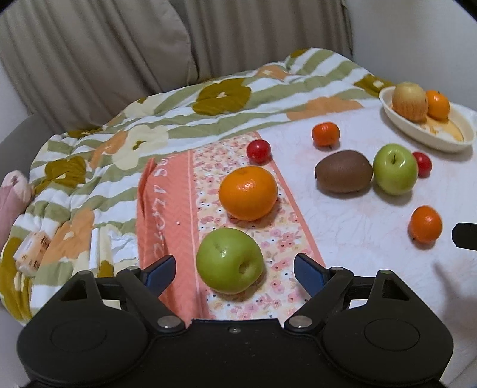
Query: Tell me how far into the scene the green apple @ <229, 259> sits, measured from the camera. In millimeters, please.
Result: Estimated at 155 millimeters.
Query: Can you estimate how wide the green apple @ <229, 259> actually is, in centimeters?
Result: 4.9 centimeters or so.
